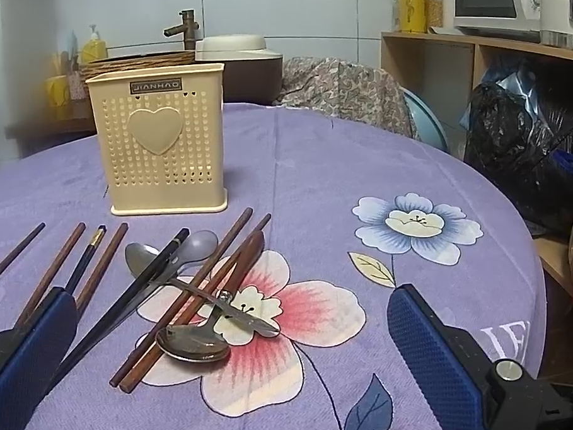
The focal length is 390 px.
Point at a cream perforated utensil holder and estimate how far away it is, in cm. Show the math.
Pixel: (159, 120)
Endpoints: (99, 141), (222, 137)
Apparent size = sqrt((222 - 99)**2 + (141 - 137)**2) = 123 px
Real size ~ 13.2 cm
Depth = focal length * real size / apparent size = 390 * 13.2 / 123 = 41.9 cm
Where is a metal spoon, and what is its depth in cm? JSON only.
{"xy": [137, 254], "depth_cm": 32.5}
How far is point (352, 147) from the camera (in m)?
0.601
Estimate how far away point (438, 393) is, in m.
0.071
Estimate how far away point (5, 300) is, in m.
0.279
